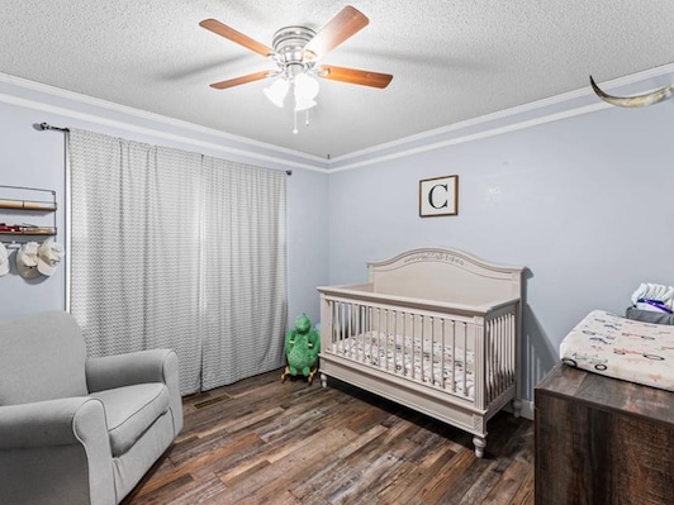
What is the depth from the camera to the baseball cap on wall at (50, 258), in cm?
215.8
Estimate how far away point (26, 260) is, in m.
2.111
